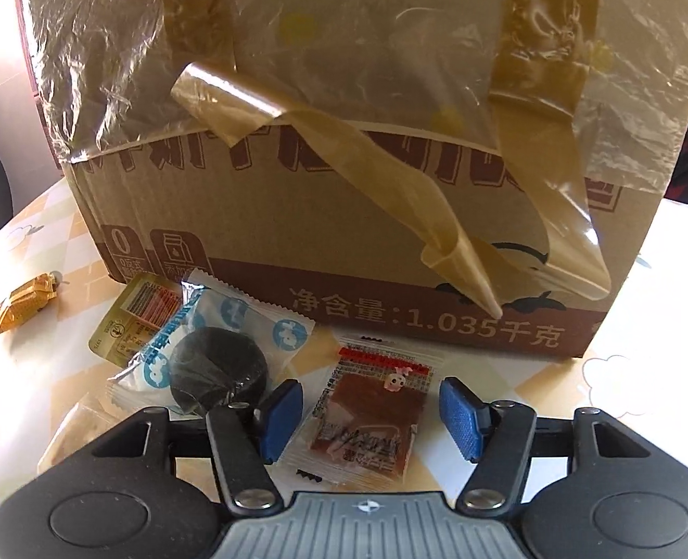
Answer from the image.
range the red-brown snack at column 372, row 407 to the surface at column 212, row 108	0.12m
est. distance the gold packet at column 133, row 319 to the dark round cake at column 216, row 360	0.06m
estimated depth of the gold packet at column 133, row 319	0.18m
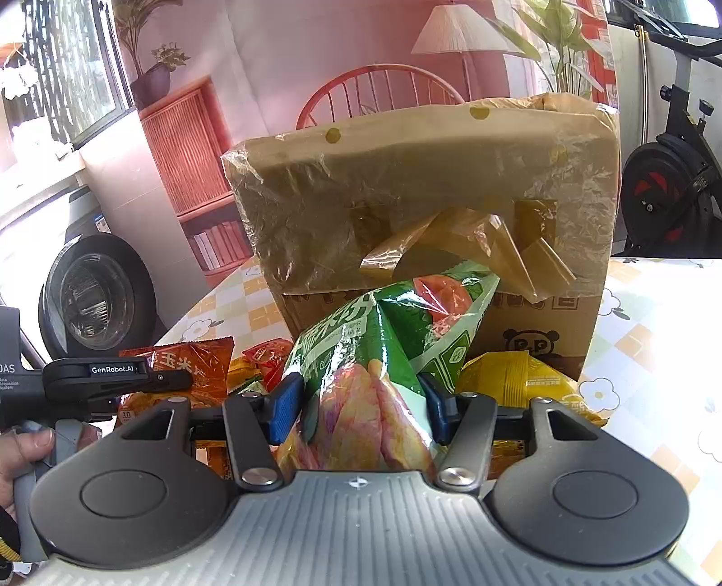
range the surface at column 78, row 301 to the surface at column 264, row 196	1.31m
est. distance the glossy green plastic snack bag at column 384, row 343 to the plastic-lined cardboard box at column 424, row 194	0.12m
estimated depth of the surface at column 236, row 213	0.69m
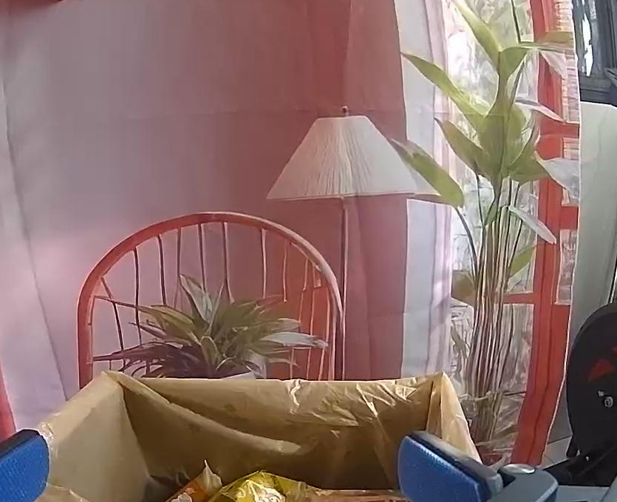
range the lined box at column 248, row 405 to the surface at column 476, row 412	0.65m
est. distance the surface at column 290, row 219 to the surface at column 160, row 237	0.18m
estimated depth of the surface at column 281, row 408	0.42m
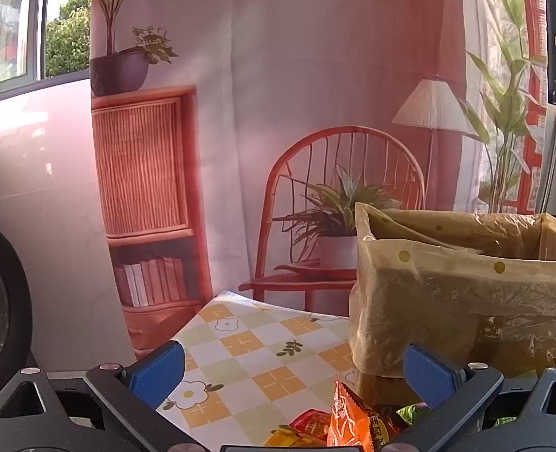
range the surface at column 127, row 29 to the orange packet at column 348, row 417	0.71m
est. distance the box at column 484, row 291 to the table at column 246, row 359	0.35m
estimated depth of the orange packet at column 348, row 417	0.27m
